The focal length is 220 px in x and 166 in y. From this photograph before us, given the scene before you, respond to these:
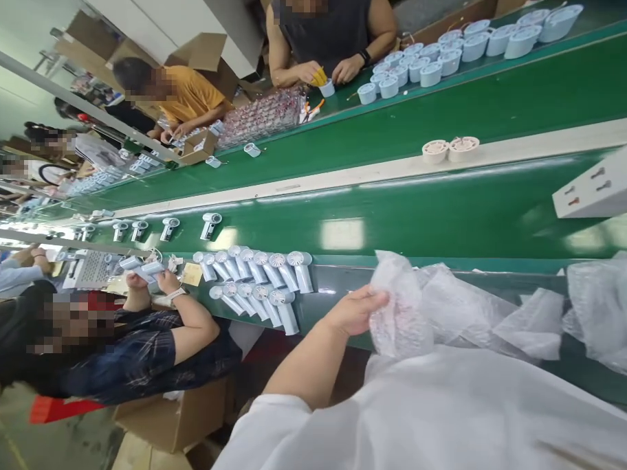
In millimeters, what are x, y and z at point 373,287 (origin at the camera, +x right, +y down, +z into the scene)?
(100, 117, 382)

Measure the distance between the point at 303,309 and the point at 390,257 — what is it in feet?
1.387

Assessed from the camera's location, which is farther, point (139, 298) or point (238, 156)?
point (238, 156)

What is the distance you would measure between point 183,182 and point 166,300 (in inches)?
40.61

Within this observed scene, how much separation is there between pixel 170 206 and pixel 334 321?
1.155 metres

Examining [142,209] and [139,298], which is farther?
[142,209]

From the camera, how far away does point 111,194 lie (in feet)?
5.897

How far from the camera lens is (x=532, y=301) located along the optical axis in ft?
1.361

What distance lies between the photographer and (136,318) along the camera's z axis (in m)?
0.728

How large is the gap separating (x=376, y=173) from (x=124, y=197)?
2.176 m

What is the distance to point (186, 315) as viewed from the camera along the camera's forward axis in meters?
0.689

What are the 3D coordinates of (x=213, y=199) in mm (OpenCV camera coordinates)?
(-466, -220, 962)

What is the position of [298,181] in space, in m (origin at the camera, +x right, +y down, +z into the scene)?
(-0.054, -0.254, 0.780)

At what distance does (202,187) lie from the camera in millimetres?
1386

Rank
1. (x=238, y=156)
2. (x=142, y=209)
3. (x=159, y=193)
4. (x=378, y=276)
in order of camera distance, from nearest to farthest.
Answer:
1. (x=378, y=276)
2. (x=238, y=156)
3. (x=142, y=209)
4. (x=159, y=193)

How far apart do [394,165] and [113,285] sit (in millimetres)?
1534

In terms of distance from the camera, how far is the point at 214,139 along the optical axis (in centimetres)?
109.9

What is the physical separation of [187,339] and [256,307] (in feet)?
0.858

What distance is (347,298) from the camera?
38.1 cm

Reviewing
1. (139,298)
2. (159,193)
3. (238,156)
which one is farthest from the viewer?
(159,193)

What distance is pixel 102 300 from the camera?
1068mm

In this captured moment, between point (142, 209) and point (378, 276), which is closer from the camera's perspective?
point (378, 276)

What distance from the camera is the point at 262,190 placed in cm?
84.9
